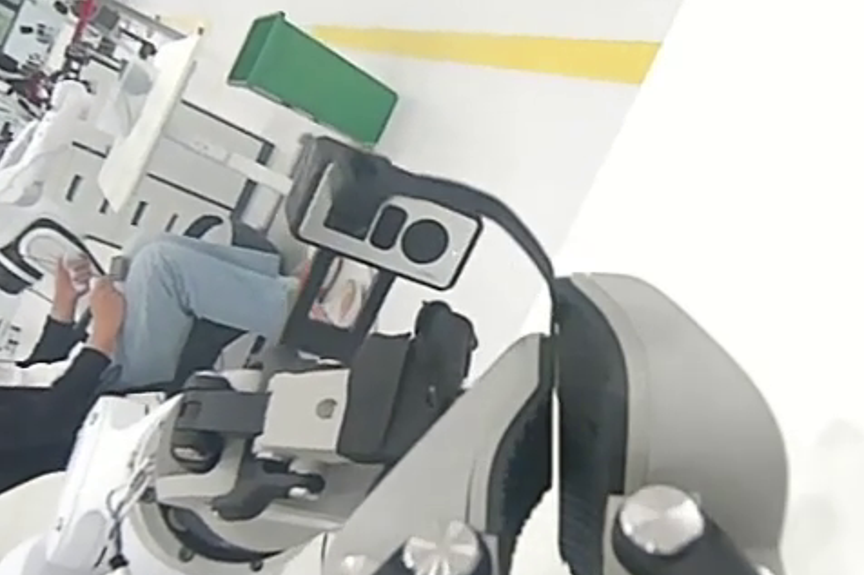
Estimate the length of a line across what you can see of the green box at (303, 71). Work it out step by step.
Physical span ≈ 48.5 cm
Opposite edges: (243, 42), (390, 113)
Span in pixels = sqrt((390 - 243)^2 + (113 - 42)^2) = 163 px
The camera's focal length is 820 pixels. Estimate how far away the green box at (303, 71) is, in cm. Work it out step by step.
Depth = focal length * physical span / span in pixels = 820 * 48.5 / 163 = 244.0 cm
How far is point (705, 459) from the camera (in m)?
0.100
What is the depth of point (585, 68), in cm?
187.9
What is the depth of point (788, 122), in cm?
43.9
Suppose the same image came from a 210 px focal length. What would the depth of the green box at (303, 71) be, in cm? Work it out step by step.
Depth = focal length * physical span / span in pixels = 210 * 48.5 / 163 = 62.5 cm
